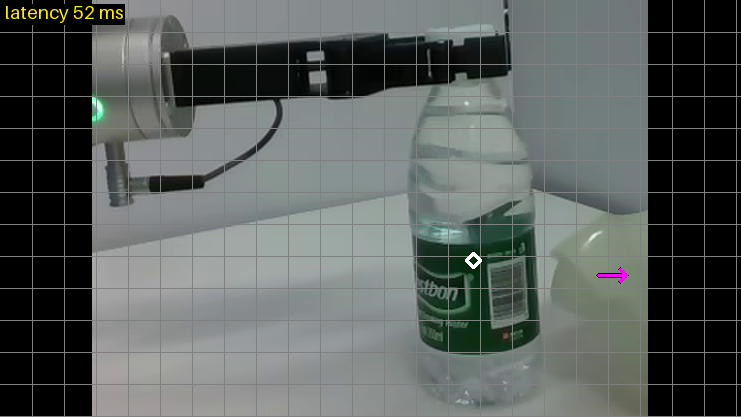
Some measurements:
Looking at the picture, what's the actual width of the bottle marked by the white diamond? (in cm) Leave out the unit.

5.7

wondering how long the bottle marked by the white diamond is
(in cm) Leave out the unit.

15.3

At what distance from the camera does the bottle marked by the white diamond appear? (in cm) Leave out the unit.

41.5

